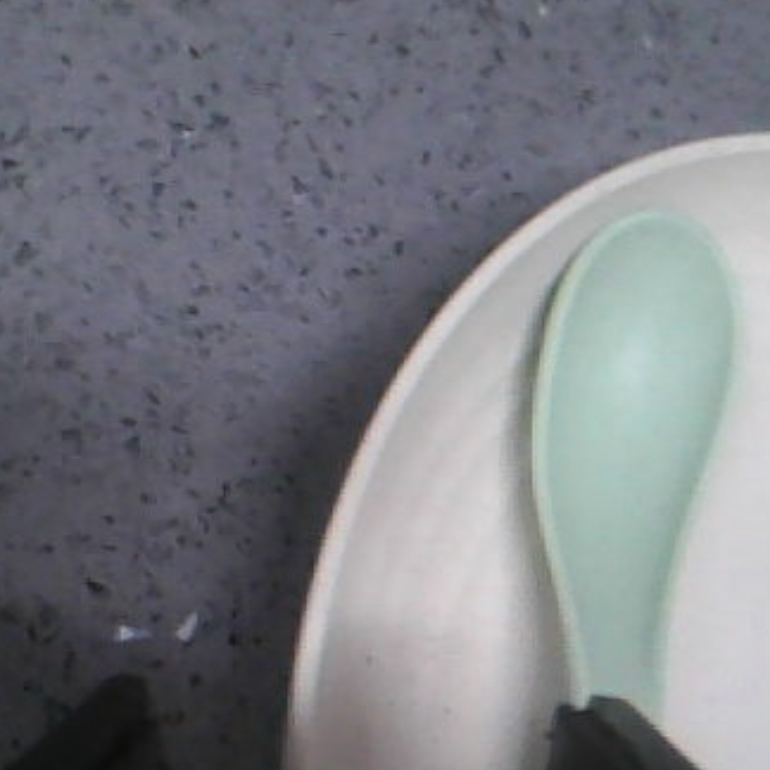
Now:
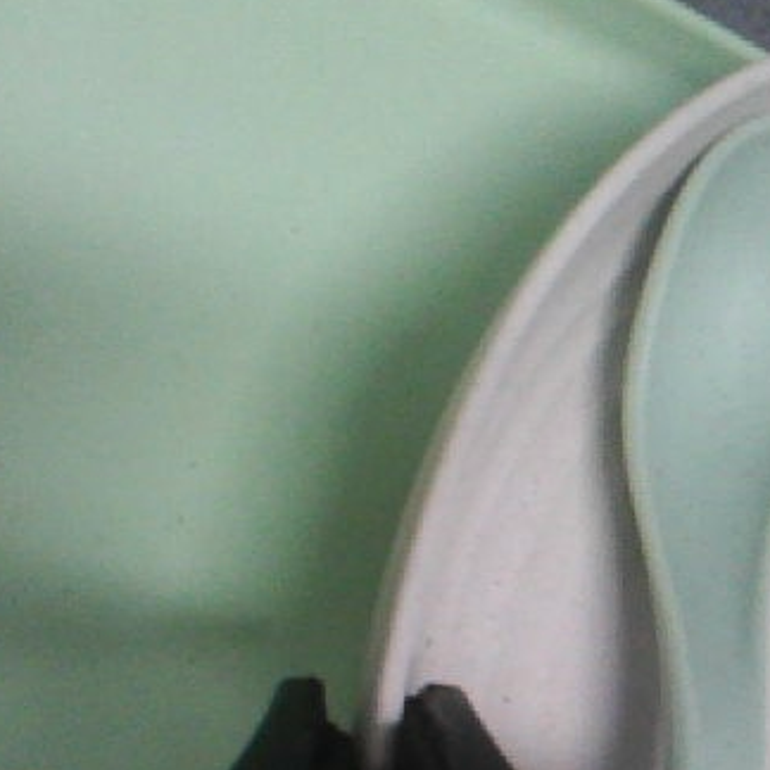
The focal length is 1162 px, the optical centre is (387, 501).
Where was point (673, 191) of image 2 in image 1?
moved
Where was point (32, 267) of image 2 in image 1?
out of view
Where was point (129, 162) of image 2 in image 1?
out of view
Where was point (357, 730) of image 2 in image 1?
on the gripper
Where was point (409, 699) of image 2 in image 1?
on the gripper
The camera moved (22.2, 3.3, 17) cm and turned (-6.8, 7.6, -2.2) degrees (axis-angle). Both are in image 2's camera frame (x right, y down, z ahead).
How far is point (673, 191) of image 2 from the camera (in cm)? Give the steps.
Match in image 1: it moved, so can't triangulate
Estimated depth ≈ 15.8 cm
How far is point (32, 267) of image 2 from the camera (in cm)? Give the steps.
Match in image 1: out of view, so can't triangulate
Estimated depth ≈ 13.2 cm
